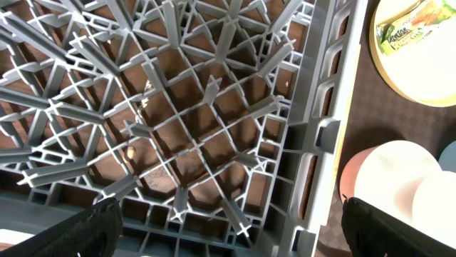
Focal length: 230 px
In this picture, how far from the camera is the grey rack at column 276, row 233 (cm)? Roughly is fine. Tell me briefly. It's about 24 centimetres away.
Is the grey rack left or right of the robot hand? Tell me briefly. Right, as far as I can tell.
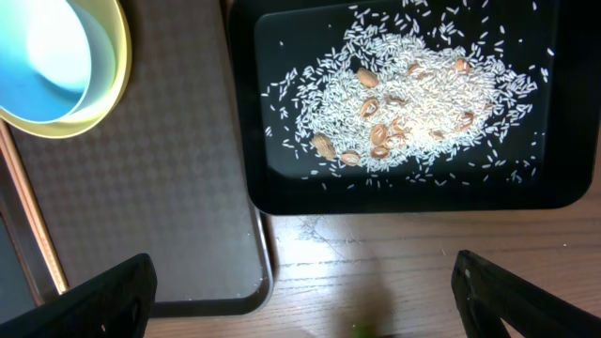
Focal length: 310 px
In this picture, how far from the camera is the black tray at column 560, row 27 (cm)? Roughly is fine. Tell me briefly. It's about 24 centimetres away.
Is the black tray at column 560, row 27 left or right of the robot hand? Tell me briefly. Right, as far as I can tell.
